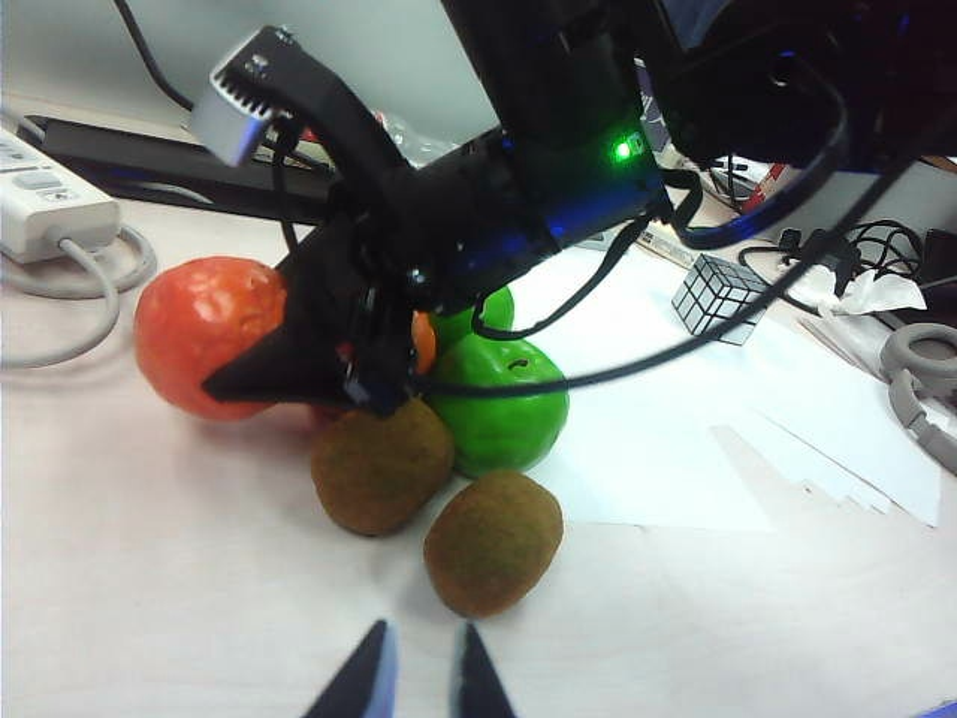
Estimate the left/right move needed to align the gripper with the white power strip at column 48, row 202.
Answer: left: 23.3cm
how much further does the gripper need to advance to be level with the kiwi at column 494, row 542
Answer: about 14.8cm
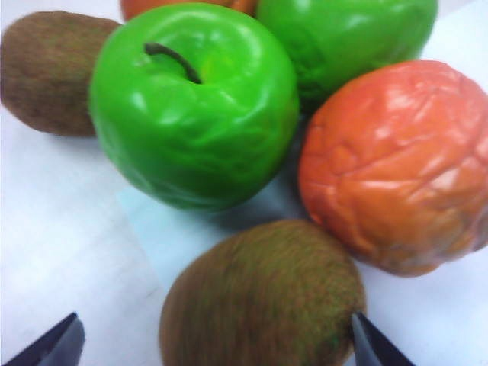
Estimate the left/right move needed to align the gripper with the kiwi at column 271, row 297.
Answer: right: 1.6cm
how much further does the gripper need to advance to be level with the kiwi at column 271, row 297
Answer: about 0.6cm
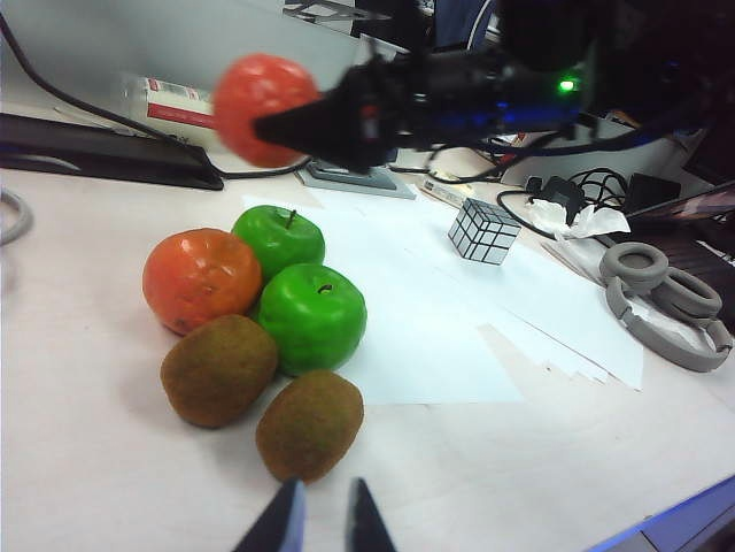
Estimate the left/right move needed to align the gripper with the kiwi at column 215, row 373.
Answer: left: 8.5cm
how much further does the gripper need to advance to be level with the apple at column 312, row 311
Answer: about 22.4cm
